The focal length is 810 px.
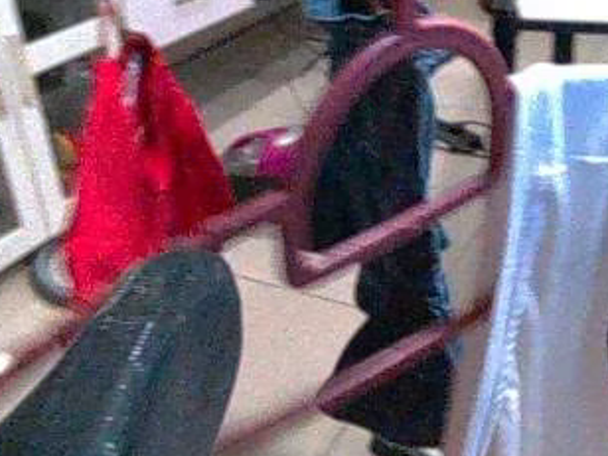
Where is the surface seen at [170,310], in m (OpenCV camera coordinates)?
(-0.013, 0.008, 0.080)

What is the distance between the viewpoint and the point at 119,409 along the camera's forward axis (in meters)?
0.067

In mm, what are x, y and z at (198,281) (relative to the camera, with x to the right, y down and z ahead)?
(-11, 6, 88)

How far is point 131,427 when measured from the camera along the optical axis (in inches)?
2.61

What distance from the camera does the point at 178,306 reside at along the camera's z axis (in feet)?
0.267

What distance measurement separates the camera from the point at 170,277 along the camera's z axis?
0.087 m

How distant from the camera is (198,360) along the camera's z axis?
83 millimetres

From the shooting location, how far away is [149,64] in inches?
24.58

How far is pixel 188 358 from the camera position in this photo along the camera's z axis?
80 mm

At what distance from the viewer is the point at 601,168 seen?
0.271m

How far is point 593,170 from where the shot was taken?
0.271 metres
